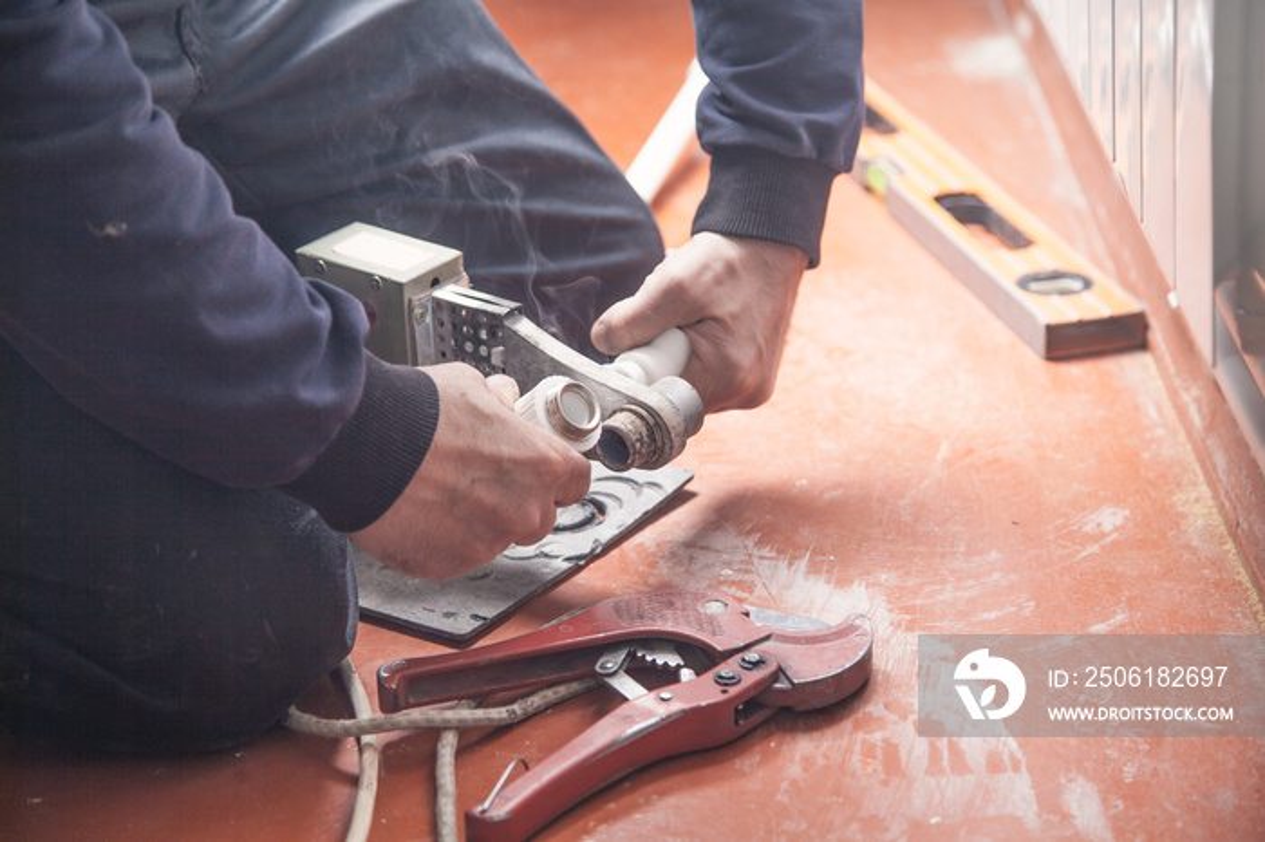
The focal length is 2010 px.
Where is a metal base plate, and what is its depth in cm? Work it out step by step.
Position in the image: (517, 564)
Endpoints: (369, 618), (691, 477)
Apparent size = √((691 - 369)² + (618 - 477)²) = 352 px
Actual size ≈ 19.9 cm
Depth = focal length · actual size / apparent size = 2010 · 19.9 / 352 = 113.6 cm
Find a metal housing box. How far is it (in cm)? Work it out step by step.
Position in the image: (387, 284)
Endpoints: (326, 235), (431, 340)
Apparent size = √((431 - 326)² + (340 - 235)²) = 148 px
Actual size ≈ 8.2 cm
Depth = focal length · actual size / apparent size = 2010 · 8.2 / 148 = 111.4 cm
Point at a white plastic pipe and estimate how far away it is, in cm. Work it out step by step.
Position in the image: (667, 138)
Endpoints: (640, 196), (702, 69)
Apparent size = √((702 - 640)² + (196 - 69)²) = 141 px
Actual size ≈ 12.0 cm
Depth = focal length · actual size / apparent size = 2010 · 12.0 / 141 = 171.1 cm
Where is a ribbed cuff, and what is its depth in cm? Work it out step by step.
Position in the image: (373, 449)
Endpoints: (326, 521), (423, 373)
Apparent size = √((423 - 326)² + (521 - 373)²) = 177 px
Actual size ≈ 8.4 cm
Depth = focal length · actual size / apparent size = 2010 · 8.4 / 177 = 95.4 cm
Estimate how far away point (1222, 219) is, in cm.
111.3
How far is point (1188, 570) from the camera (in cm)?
112.0
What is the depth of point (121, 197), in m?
0.874
